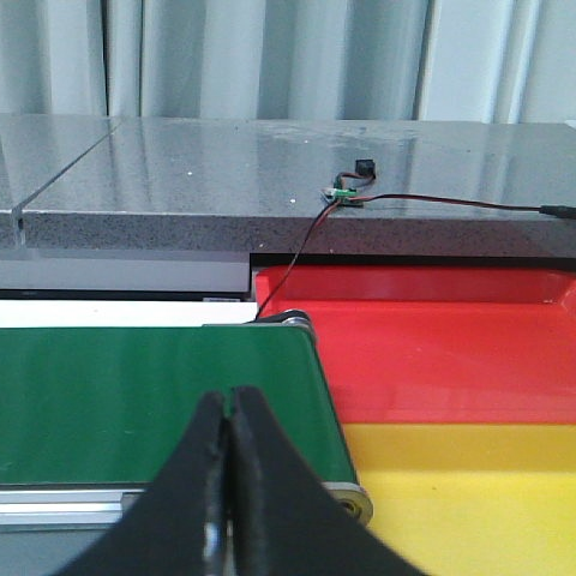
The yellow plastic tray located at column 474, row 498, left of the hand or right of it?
right
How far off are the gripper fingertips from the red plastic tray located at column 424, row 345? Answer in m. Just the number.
0.44
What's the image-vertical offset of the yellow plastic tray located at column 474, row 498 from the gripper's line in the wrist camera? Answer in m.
down 0.18
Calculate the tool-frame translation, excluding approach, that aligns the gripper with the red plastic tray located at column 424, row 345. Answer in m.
right 0.17, down 0.17
